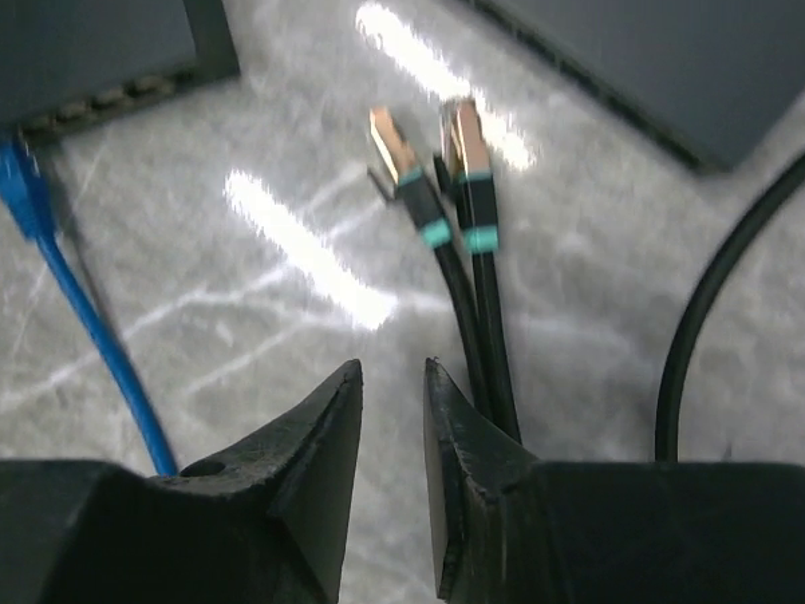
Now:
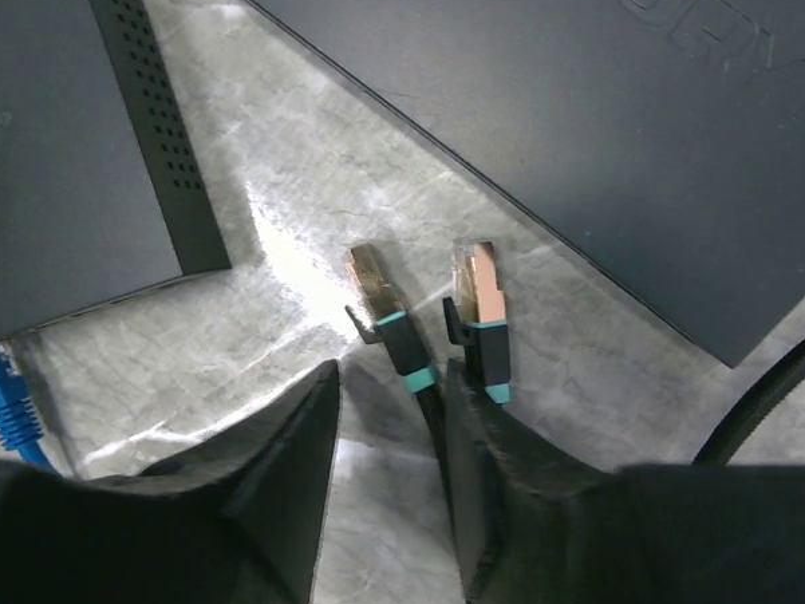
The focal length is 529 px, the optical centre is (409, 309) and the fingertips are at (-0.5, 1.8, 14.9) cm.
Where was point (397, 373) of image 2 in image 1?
[416, 226]
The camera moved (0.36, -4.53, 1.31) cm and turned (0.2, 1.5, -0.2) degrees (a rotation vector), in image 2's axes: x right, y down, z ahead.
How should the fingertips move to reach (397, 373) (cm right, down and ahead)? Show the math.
Match in image 1: (416, 226)
Lens distortion: small
Without the rotation = (416, 226) rotated by (-0.2, -1.5, 0.2) degrees = (402, 228)
Shift in y = 228 - 373 = -145 px
Pixels from centre = 228 - 309 = -81 px
Depth = (focal length × move down - pixels from centre × move ahead) / shift = (529 × (-4.53) - (-81) × 1.31) / (-145) = (-2396.37 - (-106.11)) / (-145) = -2290.26 / (-145) = 15.8 cm
Right of the camera = (x - centre x) × depth / focal length = (397 - 409) × 15.8 / 529 = -0.4 cm
Down from the camera = (y - centre y) × depth / focal length = (373 - 309) × 15.8 / 529 = 1.9 cm
From the fingertips = (right, down, depth) - fingertips = (-0.4, 1.9, 15.8) - (-0.5, 1.8, 14.9) = (0.1, 0.1, 0.9) cm
Between the fingers? yes
